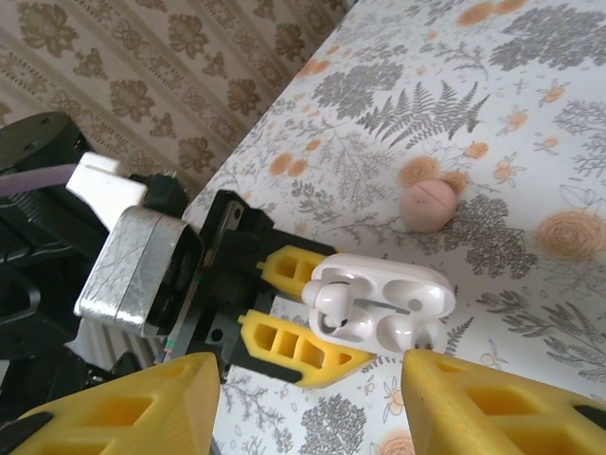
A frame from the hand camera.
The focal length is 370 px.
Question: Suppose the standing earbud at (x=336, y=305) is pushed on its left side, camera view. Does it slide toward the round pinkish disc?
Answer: yes

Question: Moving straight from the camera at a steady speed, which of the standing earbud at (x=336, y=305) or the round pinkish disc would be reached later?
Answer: the round pinkish disc

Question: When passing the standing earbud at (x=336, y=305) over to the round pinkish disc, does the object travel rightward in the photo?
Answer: yes

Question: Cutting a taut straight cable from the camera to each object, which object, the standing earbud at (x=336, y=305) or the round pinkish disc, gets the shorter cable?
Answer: the standing earbud

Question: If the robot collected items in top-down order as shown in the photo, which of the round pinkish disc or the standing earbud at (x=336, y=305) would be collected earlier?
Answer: the round pinkish disc

